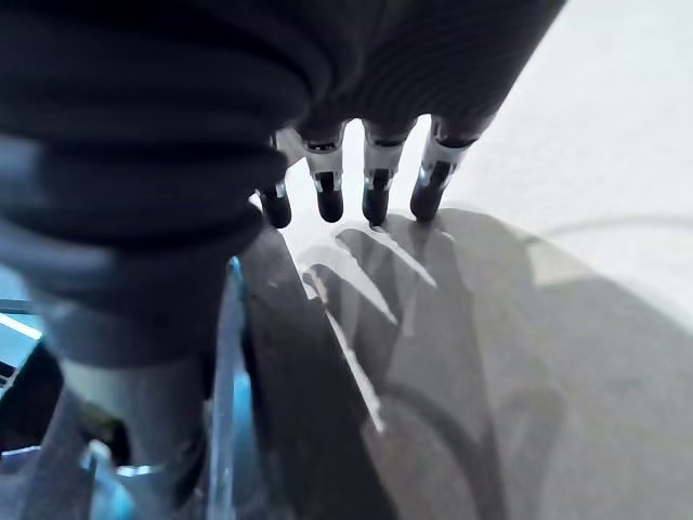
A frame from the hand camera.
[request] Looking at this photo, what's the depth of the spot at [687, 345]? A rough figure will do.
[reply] Its depth is about 9cm.
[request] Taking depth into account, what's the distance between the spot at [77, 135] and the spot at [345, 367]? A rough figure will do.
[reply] Close to 9cm.
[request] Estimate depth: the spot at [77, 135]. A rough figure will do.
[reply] Approximately 4cm.
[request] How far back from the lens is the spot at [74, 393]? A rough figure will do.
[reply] Estimated at 7cm.
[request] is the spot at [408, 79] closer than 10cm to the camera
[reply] yes
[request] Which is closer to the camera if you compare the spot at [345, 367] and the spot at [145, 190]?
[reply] Closer: the spot at [145, 190]
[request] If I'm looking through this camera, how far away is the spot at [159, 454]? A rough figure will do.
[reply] Somewhere near 11cm.
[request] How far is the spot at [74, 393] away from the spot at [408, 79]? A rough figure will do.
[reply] Best guess: 9cm.
